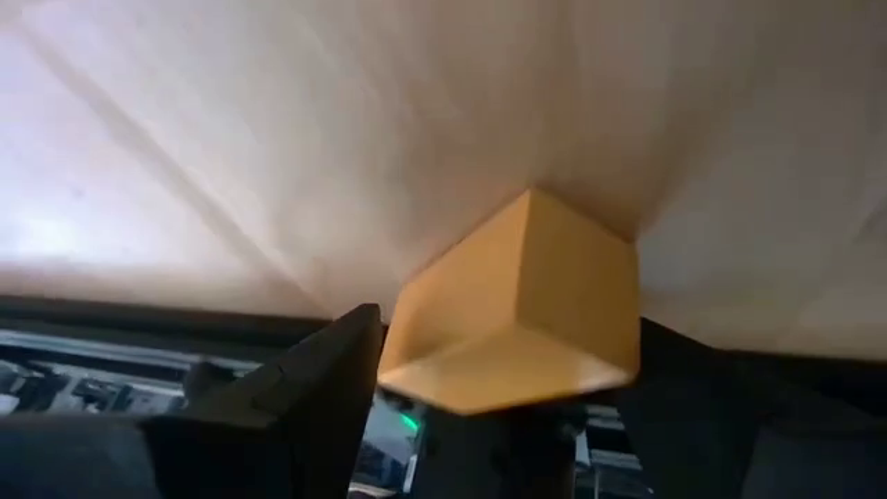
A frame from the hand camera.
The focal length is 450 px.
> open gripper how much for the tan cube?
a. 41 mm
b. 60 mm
a. 41 mm
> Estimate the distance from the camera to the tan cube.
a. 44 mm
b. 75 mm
b. 75 mm
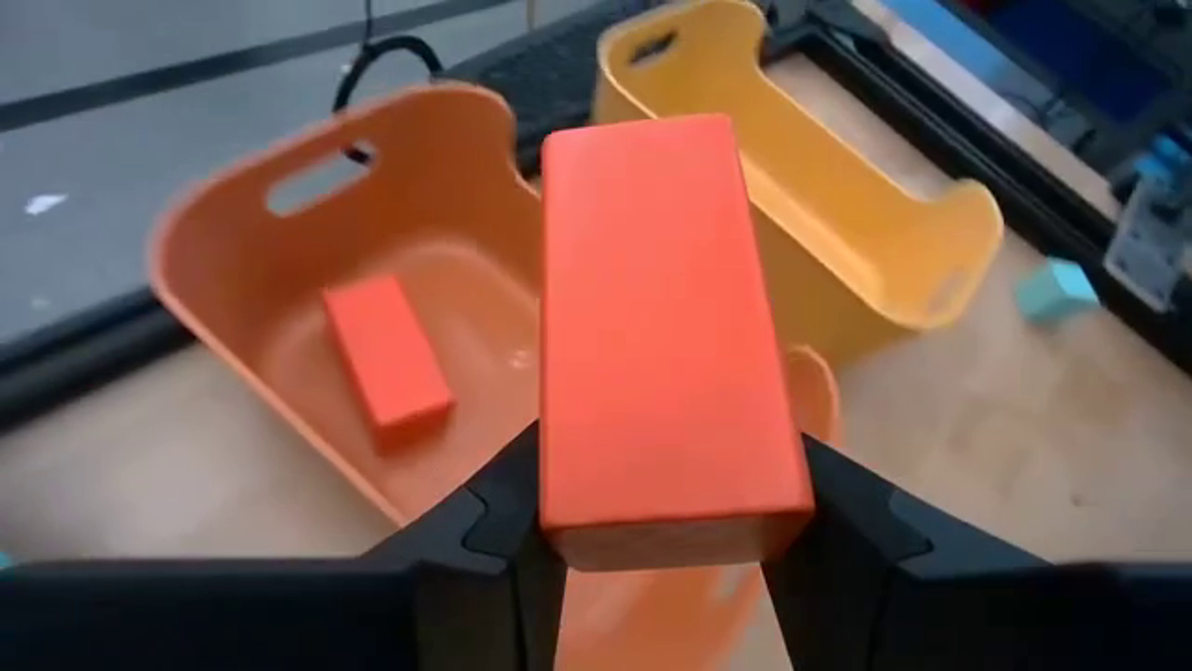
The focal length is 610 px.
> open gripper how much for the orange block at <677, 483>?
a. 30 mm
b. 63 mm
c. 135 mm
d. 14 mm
a. 30 mm
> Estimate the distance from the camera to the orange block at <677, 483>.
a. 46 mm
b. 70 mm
b. 70 mm
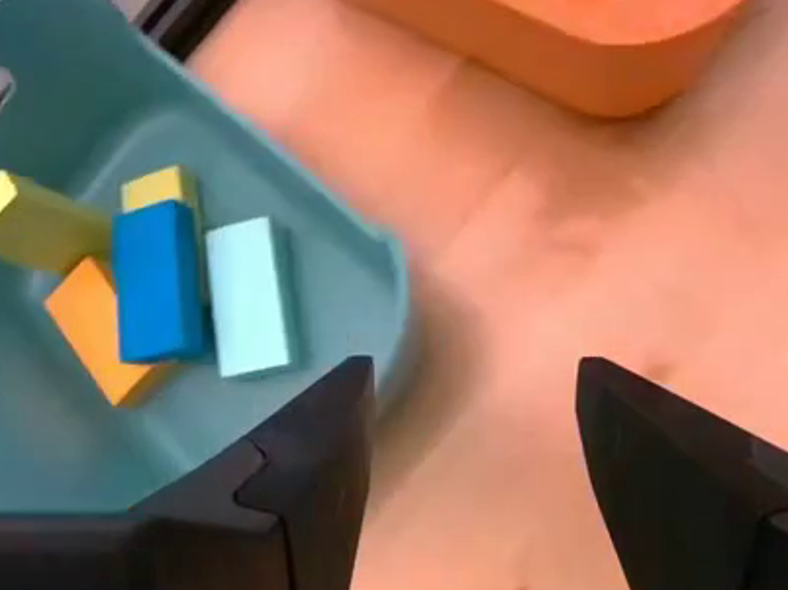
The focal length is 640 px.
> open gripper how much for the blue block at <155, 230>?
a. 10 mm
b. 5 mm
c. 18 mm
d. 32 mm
d. 32 mm
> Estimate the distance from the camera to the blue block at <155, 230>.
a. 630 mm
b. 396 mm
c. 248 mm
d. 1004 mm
c. 248 mm
